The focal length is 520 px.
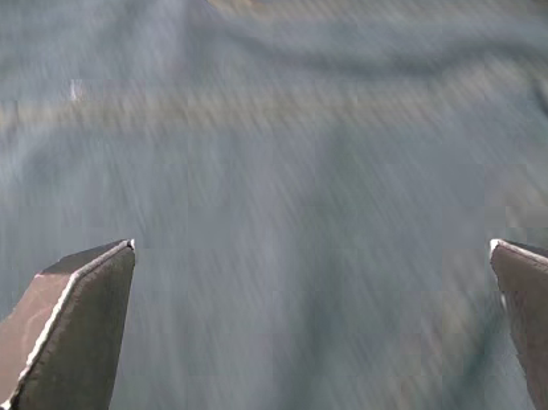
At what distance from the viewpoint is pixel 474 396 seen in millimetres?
125

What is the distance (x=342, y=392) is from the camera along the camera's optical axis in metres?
0.131

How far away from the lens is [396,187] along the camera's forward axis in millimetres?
160

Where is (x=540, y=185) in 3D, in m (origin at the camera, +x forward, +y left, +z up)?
(0.157, -0.080, 0.006)

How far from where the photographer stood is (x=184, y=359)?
0.137 m

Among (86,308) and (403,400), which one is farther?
(403,400)

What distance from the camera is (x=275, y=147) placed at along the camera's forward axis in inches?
6.79

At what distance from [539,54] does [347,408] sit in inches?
5.40

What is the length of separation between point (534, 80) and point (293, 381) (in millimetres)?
129

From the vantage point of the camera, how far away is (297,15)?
20.1 cm

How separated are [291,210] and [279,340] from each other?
41 millimetres

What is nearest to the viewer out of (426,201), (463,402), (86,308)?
(86,308)

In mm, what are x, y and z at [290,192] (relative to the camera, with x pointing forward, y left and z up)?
(162, -5, 4)

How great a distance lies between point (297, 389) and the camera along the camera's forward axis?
0.131m

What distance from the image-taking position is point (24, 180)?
0.575 ft

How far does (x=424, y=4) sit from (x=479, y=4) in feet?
0.065

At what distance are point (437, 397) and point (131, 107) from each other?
5.38 inches

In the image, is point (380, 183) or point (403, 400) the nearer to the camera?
point (403, 400)

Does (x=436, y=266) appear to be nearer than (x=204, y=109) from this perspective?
Yes

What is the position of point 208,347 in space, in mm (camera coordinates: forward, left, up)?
(138, 18, -38)

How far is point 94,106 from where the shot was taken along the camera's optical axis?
18.8cm

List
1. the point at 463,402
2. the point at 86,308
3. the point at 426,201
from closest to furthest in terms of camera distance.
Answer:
1. the point at 86,308
2. the point at 463,402
3. the point at 426,201

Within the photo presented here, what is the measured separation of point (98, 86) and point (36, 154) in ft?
0.110
